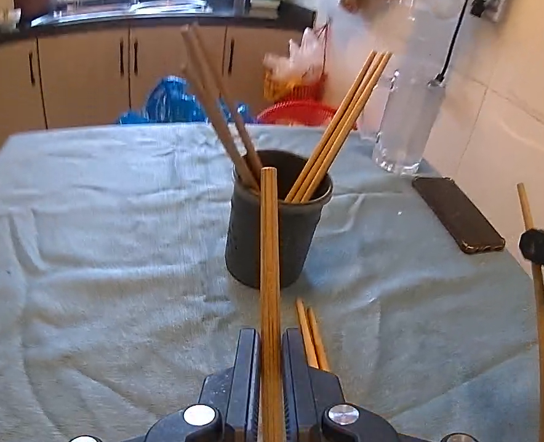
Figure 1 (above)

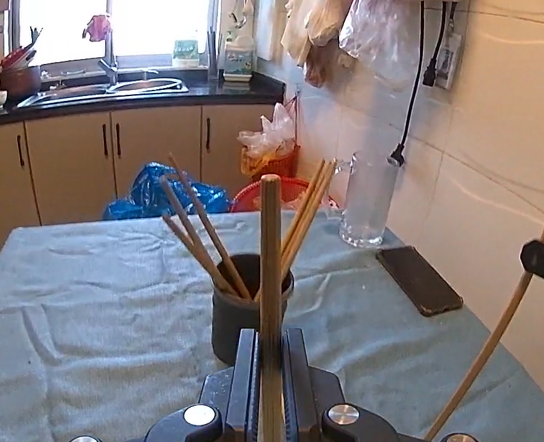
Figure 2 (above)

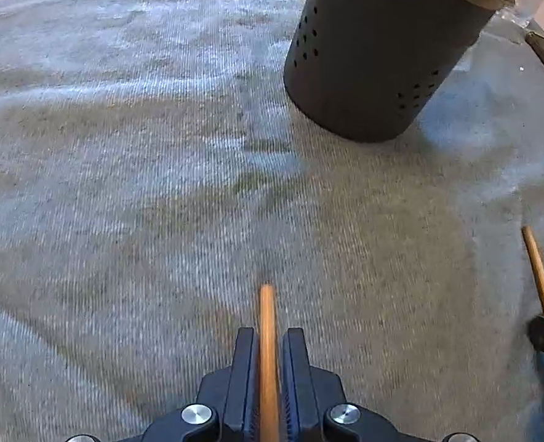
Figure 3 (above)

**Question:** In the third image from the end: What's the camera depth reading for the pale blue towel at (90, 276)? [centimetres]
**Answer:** about 31.7 cm

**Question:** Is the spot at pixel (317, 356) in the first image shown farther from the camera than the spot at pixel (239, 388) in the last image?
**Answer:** yep

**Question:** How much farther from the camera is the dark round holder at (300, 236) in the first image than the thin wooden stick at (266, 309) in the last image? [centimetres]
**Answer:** 17.7 cm

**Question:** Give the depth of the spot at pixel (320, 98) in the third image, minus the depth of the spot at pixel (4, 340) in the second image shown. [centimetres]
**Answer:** -19.2 cm

